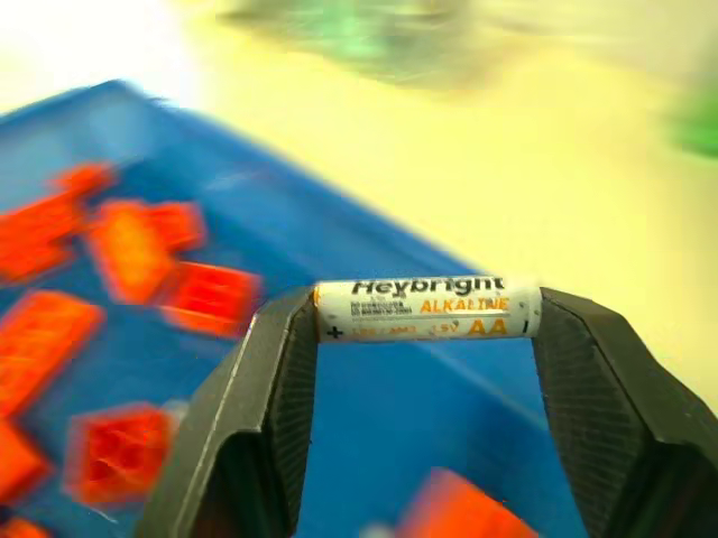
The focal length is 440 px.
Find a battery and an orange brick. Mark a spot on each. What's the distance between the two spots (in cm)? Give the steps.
Battery: pixel (440, 307), depth ≈ 8.9 cm
Orange brick: pixel (130, 254), depth ≈ 22.4 cm
Gap in the image plane ≈ 13.2 cm
Depth gap = 22.4 - 8.9 = 13.5 cm
Straight-line distance = √(gap in the image plane² + depth gap²) = √(13.2² + 13.5²) = 18.9 cm
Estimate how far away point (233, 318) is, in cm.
20.2
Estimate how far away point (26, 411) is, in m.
0.181
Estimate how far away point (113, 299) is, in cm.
21.6
